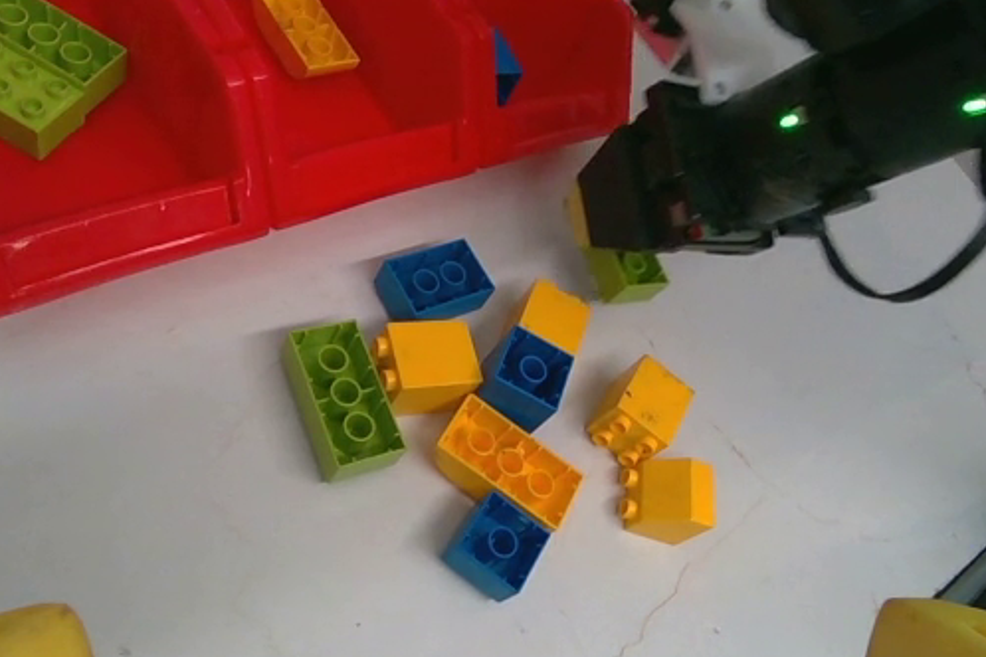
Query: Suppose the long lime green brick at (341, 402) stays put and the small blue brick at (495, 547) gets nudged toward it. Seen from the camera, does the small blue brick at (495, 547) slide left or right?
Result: left
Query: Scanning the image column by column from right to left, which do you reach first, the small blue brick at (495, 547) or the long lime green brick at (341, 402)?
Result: the small blue brick
